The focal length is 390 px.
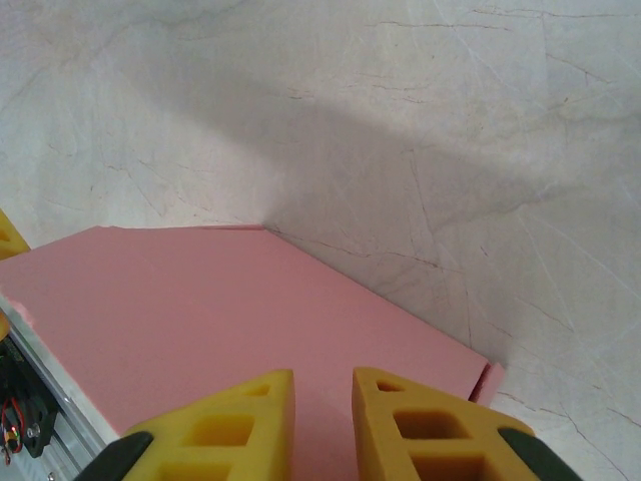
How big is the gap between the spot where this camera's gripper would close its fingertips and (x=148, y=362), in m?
0.051

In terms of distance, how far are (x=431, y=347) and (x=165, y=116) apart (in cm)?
25.0

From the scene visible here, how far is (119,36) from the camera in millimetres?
327

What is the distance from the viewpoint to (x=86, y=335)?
112 millimetres

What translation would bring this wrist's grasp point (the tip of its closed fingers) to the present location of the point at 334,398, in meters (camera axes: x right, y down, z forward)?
(0.004, 0.011, 0.023)

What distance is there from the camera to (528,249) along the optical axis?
17.0 cm

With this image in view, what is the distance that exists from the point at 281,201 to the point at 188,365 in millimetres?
142

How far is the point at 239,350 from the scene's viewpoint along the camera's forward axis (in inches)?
4.84

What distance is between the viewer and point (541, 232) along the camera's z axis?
16.7 cm

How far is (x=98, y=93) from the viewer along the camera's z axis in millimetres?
346

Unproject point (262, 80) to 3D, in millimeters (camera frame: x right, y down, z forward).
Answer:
(-33, -101, 246)

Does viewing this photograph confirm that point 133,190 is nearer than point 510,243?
No

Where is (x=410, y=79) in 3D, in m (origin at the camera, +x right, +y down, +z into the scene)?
(0.047, -0.081, 0.196)

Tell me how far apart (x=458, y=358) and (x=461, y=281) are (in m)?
0.036

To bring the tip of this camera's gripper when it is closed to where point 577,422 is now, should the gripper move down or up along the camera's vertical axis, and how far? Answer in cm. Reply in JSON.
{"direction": "down", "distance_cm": 4.0}

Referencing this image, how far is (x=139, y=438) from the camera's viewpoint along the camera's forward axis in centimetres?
6.2

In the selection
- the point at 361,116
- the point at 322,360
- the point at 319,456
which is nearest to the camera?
the point at 319,456

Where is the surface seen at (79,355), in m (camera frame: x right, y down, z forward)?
(-0.064, 0.031, 0.106)

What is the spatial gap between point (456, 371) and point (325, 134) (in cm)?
14.0

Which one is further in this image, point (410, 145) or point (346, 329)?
point (410, 145)

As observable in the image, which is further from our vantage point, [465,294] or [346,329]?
[465,294]

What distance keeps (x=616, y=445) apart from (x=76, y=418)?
1.396 ft

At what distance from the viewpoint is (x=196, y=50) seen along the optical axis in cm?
27.8

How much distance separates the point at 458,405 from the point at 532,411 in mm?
129

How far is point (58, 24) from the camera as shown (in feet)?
1.245

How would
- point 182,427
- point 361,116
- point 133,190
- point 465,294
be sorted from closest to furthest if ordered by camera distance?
point 182,427 → point 465,294 → point 361,116 → point 133,190

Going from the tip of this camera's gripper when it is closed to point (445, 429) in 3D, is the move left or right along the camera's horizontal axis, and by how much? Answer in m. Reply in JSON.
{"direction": "right", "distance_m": 0.022}
